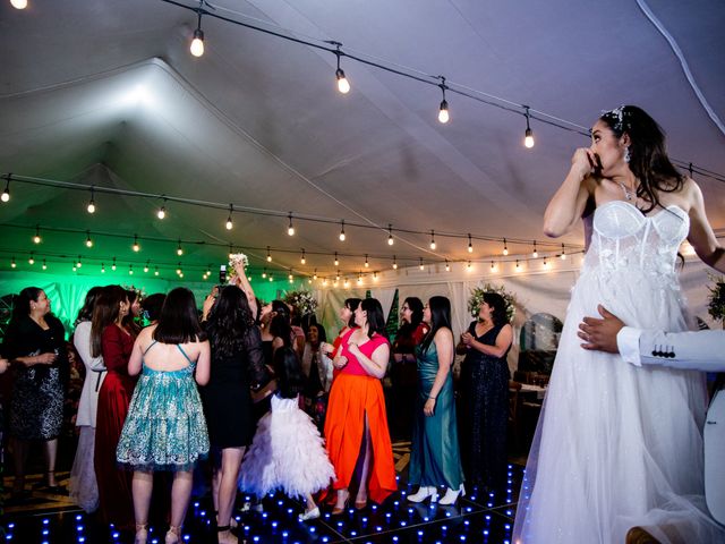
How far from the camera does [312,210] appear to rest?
844 centimetres

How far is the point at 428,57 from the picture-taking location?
4.22 meters

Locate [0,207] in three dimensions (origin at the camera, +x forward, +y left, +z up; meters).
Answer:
(7.91, 5.76, 1.02)

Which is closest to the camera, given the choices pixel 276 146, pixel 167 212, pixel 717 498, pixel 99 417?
pixel 717 498

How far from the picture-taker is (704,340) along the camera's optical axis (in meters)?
1.03

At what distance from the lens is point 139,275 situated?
14586 mm

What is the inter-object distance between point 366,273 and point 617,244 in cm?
1230

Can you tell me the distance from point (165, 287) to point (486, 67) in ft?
43.7

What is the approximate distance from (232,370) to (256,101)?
11.8 feet

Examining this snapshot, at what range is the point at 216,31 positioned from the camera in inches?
185

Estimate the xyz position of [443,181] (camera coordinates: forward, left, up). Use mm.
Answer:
(6648, -1084, 1205)

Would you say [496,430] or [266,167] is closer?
[496,430]

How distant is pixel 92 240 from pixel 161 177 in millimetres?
3689

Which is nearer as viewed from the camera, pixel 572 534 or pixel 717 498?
pixel 717 498

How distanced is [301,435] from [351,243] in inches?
280

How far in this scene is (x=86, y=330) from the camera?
3852mm

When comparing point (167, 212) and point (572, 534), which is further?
point (167, 212)

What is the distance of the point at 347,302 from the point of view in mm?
4602

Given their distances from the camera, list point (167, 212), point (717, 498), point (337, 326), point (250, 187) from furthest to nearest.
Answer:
point (337, 326) > point (167, 212) > point (250, 187) > point (717, 498)

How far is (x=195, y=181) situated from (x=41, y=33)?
4.17 meters

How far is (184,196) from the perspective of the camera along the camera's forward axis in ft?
28.2

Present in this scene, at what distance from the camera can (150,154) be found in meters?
7.87

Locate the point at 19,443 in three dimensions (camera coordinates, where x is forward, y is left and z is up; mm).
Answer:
(4004, 2761, -1383)
